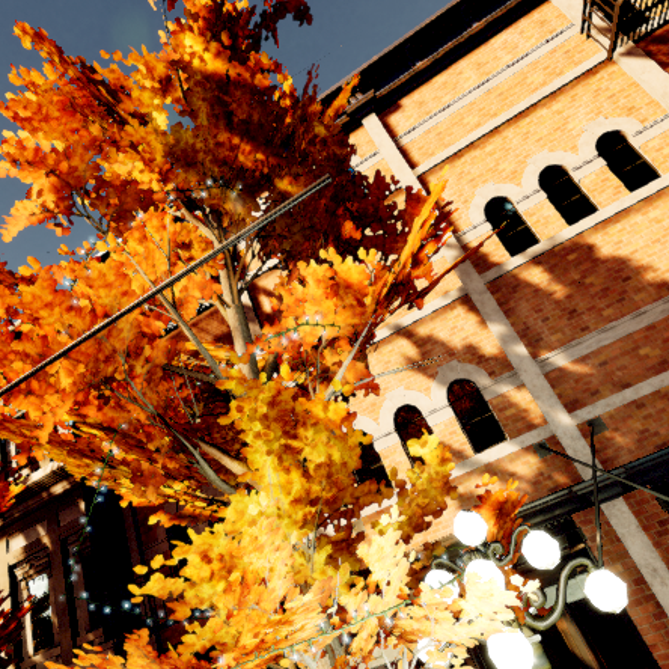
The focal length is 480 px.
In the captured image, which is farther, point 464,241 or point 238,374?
point 464,241

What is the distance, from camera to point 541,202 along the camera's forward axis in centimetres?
822

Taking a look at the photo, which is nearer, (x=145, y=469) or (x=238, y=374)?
(x=238, y=374)

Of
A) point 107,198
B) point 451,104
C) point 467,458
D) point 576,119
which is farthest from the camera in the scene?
point 451,104

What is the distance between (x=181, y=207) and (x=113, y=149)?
0.87 meters

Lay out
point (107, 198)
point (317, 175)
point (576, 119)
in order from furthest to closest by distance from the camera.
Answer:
point (576, 119)
point (317, 175)
point (107, 198)

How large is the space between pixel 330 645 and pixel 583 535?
4568mm

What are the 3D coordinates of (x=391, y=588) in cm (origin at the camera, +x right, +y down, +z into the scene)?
(34, 159, 320)

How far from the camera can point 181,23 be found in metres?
4.27

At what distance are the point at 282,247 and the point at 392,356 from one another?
402 cm

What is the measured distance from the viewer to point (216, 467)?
5582mm

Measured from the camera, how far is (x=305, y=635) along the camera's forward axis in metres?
2.90

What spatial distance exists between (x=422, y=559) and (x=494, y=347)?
459cm

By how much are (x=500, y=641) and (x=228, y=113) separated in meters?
4.71

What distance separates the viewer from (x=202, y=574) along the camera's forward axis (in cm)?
357

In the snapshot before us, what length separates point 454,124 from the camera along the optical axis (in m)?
9.12

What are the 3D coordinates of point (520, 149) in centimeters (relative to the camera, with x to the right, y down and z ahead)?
(323, -327, 855)

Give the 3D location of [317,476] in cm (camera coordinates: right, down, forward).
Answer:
(-15, 107, 376)

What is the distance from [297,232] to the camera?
5.06 metres

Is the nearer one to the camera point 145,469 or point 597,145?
point 145,469

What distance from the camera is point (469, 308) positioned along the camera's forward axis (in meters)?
8.27

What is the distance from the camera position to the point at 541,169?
8307mm

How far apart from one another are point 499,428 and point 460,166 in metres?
4.67
